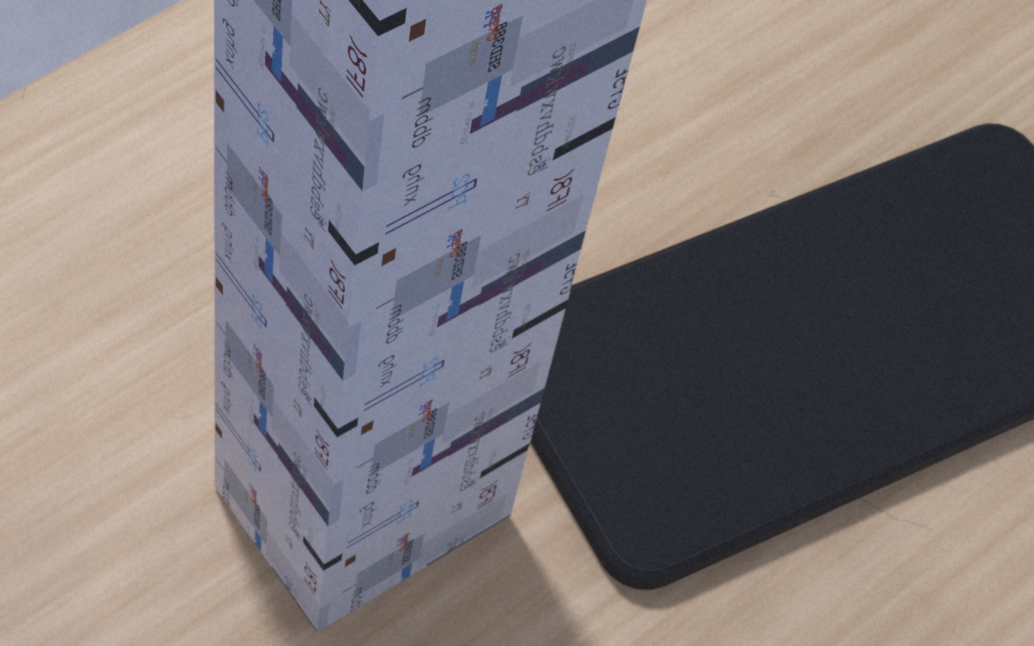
The Euclidean distance from the phone seen at [796, 358] to point [564, 350] measures 52 mm.
Measured point to point, point [858, 344] and point [880, 278] are 19 mm apart.
Measured from the camera, the phone seen at [796, 358] is 490 mm away.
Between point [419, 442] and point [590, 504], the one lying at greater depth is point [590, 504].
The direct distance between point [419, 442] and point [536, 154] works out to 83 mm.
